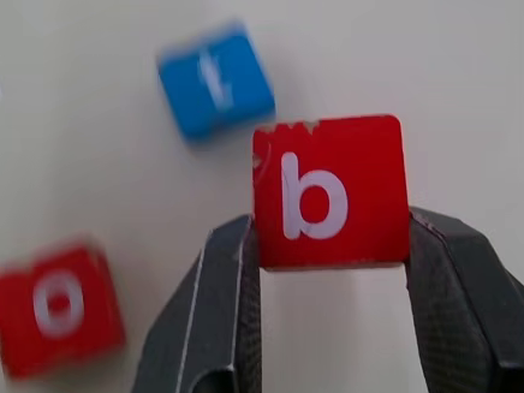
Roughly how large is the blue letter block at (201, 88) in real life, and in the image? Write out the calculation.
True size: about 2.9 cm
Opposite edges: (170, 102), (260, 65)
Apparent size = sqrt((260 - 170)^2 + (102 - 65)^2) = 97 px
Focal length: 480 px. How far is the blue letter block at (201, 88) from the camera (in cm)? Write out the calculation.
Depth = focal length * true size / apparent size = 480 * 2.9 / 97 = 14.4 cm
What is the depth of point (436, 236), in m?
0.080
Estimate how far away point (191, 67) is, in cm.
14.3
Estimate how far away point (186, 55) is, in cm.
14.4
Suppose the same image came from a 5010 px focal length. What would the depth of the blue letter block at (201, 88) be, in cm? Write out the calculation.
Depth = focal length * true size / apparent size = 5010 * 2.9 / 97 = 149.8 cm
